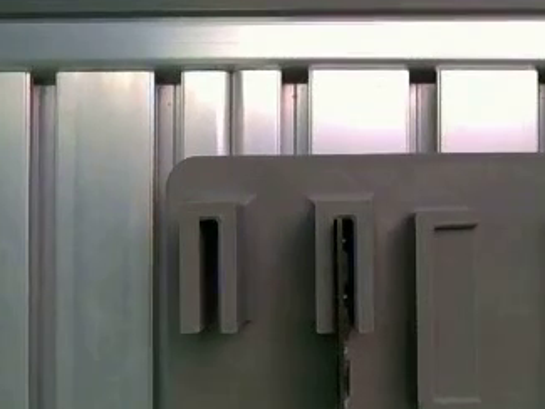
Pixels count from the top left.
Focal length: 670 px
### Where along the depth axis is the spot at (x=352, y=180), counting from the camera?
Depth: 198 mm.

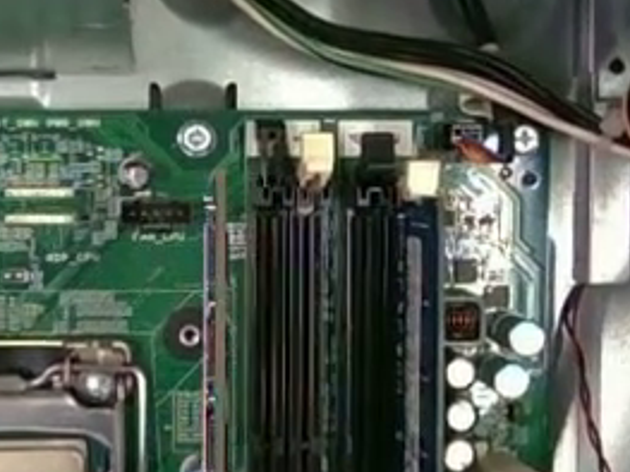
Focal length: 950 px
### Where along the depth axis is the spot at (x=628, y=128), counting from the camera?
Depth: 203 mm.

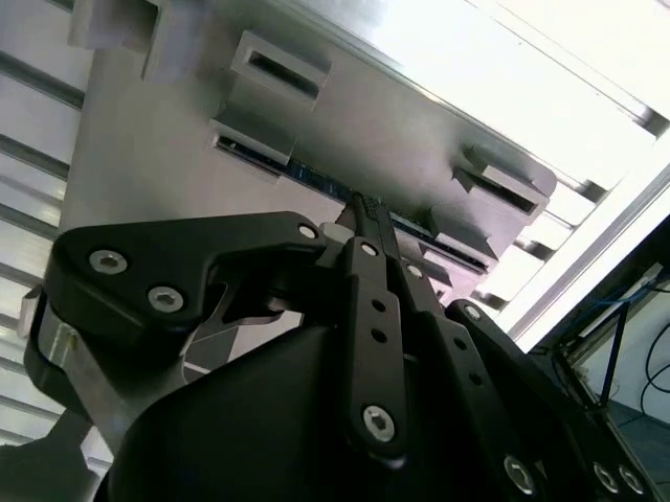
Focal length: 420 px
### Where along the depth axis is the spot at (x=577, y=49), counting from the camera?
Depth: 177 mm.

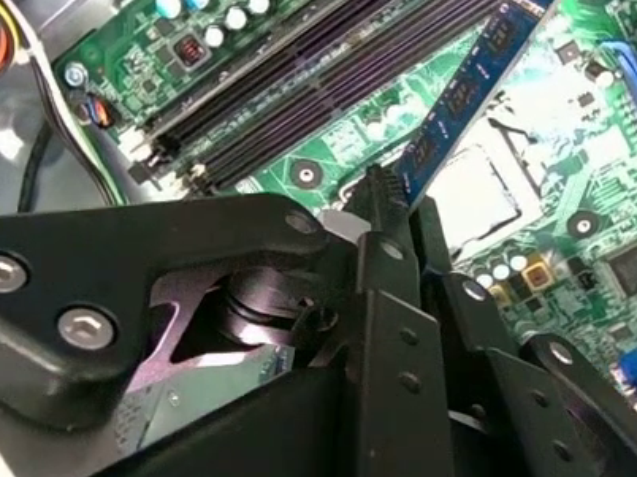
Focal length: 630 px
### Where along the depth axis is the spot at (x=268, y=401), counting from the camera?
Depth: 81 mm.

